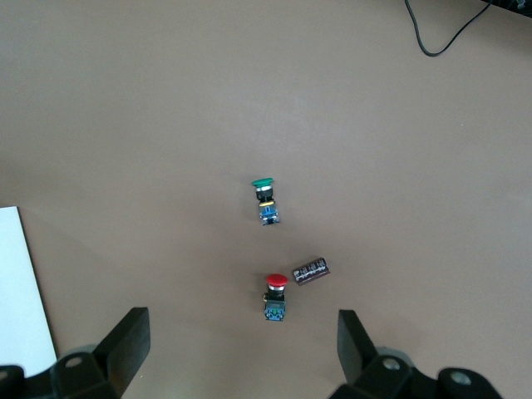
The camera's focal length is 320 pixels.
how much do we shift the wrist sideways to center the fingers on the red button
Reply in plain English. Relative to the jaws, the side-to-side position of the red button is 2.9 cm to the right.
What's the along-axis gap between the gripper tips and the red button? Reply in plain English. Along the gripper's pointing direction, the red button lies ahead of the fingertips by 39.2 cm.
